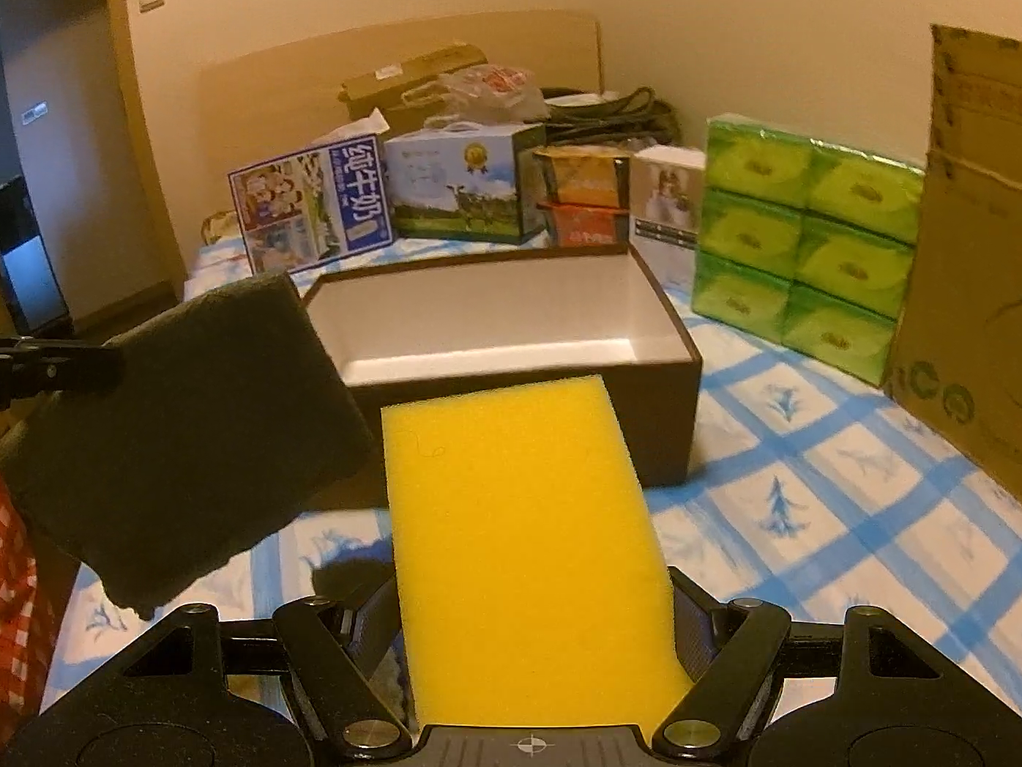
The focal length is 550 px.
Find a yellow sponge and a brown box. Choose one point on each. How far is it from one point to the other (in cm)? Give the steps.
Yellow sponge: pixel (534, 584), depth ≈ 12.1 cm
Brown box: pixel (990, 302), depth ≈ 34.6 cm
Difference in the image plane ≈ 43.6 cm
Depth difference = 34.6 - 12.1 = 22.5 cm
Straight-line distance = √(difference in the image plane² + depth difference²) = √(43.6² + 22.5²) = 49.1 cm
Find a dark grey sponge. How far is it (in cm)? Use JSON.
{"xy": [229, 418], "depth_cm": 21.1}
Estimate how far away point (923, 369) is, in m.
0.451
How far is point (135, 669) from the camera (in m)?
0.062
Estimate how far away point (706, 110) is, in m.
1.267
